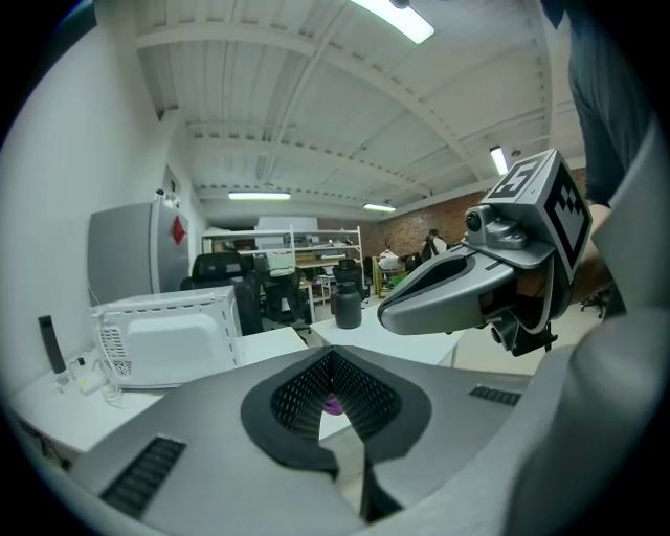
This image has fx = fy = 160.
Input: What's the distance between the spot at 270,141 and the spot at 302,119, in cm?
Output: Around 62.3 cm.
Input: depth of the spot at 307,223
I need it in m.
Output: Around 4.655 m.
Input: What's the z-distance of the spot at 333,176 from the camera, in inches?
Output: Around 126.5 in.
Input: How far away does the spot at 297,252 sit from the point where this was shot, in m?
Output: Around 3.660 m.
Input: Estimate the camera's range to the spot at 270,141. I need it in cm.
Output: Around 192.7 cm.
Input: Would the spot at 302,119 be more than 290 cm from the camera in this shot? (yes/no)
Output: No.
